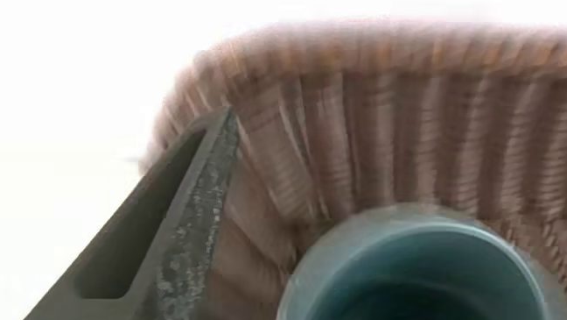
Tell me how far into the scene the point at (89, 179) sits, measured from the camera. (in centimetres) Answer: 33.8
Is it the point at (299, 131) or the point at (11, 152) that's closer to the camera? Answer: point at (299, 131)
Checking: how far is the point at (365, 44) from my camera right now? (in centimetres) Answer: 21.4
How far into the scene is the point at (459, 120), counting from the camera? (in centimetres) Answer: 22.7
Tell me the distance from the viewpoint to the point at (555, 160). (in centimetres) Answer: 23.9
